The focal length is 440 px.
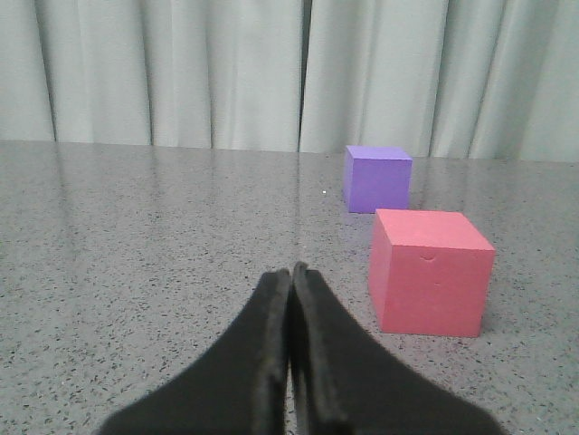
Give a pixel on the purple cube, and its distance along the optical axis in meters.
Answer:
(376,178), 0.458 meters

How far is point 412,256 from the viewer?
0.258m

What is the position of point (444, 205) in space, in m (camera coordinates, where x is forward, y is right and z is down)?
(0.507, 0.176, 0.009)

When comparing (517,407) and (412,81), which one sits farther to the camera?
(412,81)

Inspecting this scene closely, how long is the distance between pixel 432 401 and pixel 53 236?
401mm

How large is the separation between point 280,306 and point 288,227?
0.333m

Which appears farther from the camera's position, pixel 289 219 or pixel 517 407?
pixel 289 219

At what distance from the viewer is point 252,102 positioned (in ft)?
2.328

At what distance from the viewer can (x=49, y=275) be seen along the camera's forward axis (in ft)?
1.076

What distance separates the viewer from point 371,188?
18.18 inches

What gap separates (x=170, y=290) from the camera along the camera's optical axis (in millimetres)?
313

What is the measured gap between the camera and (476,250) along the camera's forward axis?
0.836ft

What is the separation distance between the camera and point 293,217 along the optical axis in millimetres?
454

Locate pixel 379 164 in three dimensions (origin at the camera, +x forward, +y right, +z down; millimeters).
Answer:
(453, 91, -34)

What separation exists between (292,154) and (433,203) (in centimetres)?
26.8

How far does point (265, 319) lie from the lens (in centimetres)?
9.0

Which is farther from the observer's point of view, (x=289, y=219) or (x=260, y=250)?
(x=289, y=219)

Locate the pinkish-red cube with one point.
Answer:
(430, 271)

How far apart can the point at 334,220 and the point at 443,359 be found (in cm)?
21.1
